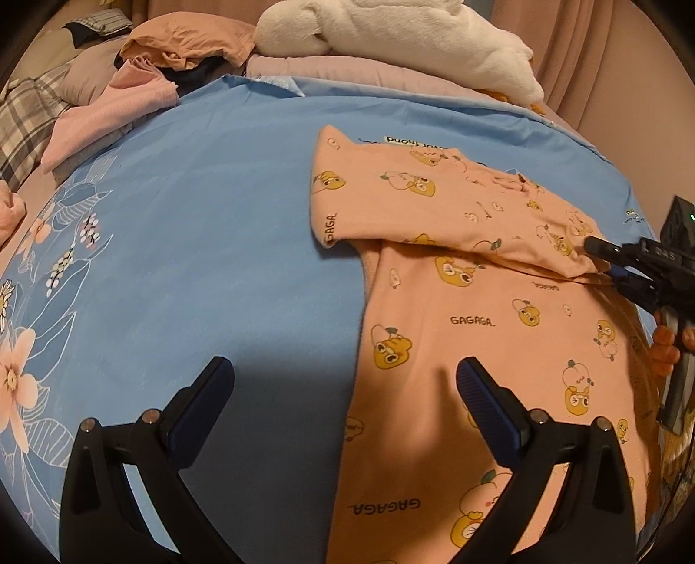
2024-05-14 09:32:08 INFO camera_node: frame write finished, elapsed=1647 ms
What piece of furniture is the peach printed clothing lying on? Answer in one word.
Bed

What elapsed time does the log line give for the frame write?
The frame write took 1647 ms.

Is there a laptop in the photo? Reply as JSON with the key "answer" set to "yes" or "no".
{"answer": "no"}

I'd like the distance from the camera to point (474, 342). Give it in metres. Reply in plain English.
The z-distance from the camera to point (474, 342) is 0.14 metres.

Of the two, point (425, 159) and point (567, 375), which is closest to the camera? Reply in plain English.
Measured from the camera, the closer of point (425, 159) and point (567, 375) is point (567, 375).

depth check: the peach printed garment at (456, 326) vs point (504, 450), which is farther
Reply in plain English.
For the peach printed garment at (456, 326) versus point (504, 450), the deeper object is the peach printed garment at (456, 326).

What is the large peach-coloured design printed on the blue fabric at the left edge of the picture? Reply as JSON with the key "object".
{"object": "flower"}

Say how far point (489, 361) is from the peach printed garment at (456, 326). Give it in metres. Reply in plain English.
Straight-line distance, point (489, 361) to the peach printed garment at (456, 326): 0.03 metres.

